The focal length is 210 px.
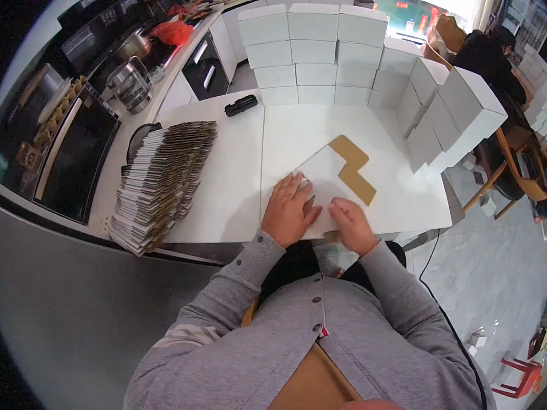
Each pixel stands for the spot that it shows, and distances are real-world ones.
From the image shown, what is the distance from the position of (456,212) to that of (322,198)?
74.0cm

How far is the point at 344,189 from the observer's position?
0.51 meters

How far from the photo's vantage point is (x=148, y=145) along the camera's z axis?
481mm

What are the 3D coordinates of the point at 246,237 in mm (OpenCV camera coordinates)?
(-67, 80, 507)

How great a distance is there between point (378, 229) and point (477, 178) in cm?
184.7

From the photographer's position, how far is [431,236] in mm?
717

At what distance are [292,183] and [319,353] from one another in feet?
1.25

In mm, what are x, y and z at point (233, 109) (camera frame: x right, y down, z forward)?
(-138, -317, 640)

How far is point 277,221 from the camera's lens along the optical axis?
0.45 m

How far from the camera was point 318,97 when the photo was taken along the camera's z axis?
0.61 meters

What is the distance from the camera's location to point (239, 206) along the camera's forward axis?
1.782 ft

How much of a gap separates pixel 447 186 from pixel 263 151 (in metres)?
0.90

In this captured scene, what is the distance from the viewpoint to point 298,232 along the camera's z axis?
0.46m

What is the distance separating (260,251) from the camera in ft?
1.41

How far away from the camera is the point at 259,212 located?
0.53 m

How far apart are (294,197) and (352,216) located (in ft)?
0.47

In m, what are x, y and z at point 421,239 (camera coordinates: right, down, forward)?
(0.681, 0.162, 0.786)

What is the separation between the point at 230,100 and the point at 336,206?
20.39 inches
